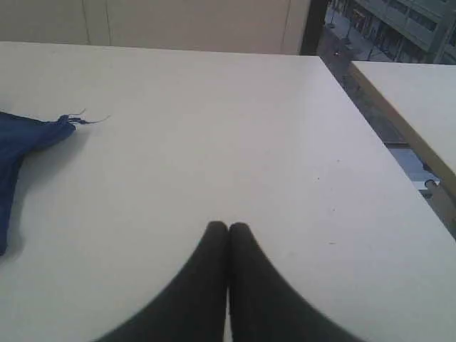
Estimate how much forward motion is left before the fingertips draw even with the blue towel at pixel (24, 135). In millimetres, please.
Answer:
277mm
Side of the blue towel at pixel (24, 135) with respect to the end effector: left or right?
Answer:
left
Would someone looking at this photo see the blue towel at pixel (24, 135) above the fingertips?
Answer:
yes
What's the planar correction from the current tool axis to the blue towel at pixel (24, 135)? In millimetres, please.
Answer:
221mm left; 44mm down
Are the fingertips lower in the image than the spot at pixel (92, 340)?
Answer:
no
